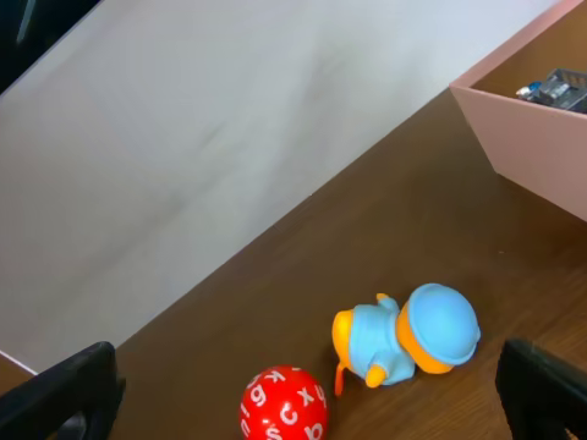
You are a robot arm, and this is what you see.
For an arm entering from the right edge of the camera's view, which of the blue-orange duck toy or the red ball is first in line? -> The blue-orange duck toy
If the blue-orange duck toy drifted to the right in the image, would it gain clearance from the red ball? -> Yes
